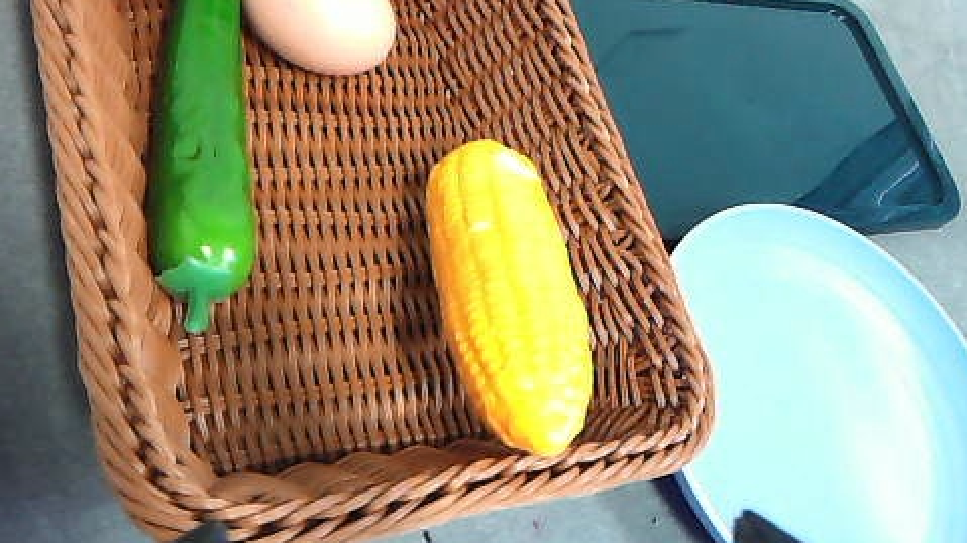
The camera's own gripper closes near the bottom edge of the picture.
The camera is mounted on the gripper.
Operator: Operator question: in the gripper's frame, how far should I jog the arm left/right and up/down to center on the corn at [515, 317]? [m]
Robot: The alignment correction needed for the corn at [515, 317] in the gripper's own frame is 0.009 m right and 0.025 m down.
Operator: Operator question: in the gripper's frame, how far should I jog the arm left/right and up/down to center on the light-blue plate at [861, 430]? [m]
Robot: To line the gripper up with the light-blue plate at [861, 430] in its own frame, it should move 0.174 m right and 0.128 m down.
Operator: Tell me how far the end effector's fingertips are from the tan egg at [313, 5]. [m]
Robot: approx 0.262 m
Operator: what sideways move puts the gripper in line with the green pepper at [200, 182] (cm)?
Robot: 8.9 cm left or so.
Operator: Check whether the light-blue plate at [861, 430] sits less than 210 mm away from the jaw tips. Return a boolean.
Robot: False
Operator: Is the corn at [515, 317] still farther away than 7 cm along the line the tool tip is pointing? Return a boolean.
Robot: True
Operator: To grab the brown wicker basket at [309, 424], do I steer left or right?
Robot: From what I can see, left.
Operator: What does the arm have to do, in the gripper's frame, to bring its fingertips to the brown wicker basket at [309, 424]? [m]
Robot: Shift 0.058 m left, 0.067 m down and 0.166 m forward.
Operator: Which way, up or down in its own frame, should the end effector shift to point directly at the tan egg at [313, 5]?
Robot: For pointing at the tan egg at [313, 5], the required vertical shift in the tool frame is up.
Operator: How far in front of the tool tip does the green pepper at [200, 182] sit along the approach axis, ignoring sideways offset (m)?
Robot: 0.177 m in the pointing direction.
